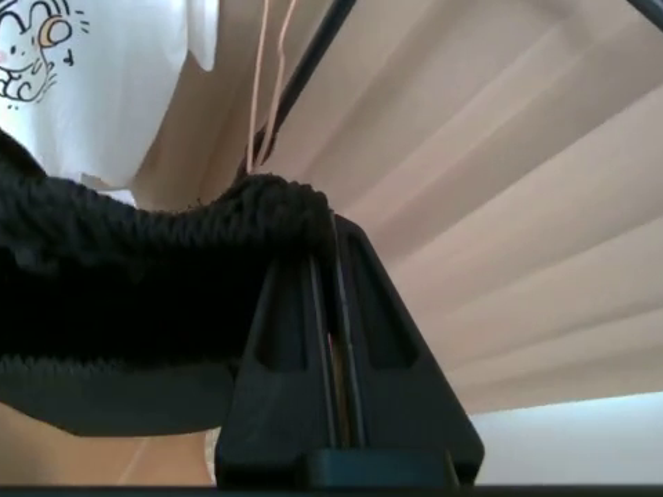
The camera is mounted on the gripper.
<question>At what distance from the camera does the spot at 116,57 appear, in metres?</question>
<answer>I'd say 0.687 m.</answer>
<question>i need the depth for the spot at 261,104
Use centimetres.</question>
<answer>Around 87.2 cm.</answer>
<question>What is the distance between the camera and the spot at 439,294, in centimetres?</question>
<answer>The camera is 107.9 cm from the spot at 439,294.</answer>
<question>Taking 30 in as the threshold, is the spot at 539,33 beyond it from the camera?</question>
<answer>No</answer>
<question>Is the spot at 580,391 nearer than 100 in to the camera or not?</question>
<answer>Yes</answer>
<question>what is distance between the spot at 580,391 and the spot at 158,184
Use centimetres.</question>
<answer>My estimate is 119.7 cm.</answer>
